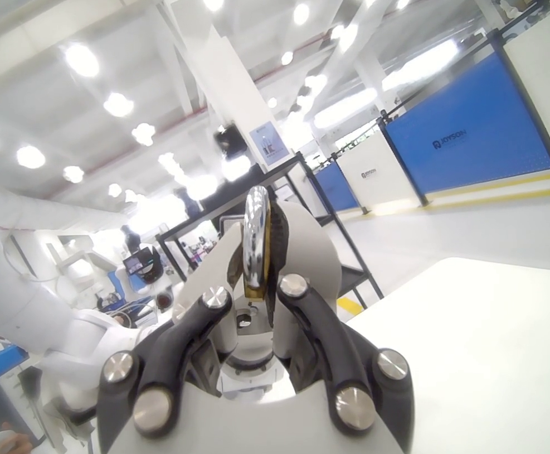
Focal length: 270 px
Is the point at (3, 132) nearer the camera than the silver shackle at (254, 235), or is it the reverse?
silver shackle at (254, 235)
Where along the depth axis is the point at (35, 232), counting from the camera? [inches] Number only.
187.3
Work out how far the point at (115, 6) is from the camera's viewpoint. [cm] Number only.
245.2
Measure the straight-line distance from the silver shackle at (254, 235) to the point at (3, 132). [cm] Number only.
489.8
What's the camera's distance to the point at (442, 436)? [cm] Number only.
30.3
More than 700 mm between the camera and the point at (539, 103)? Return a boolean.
True
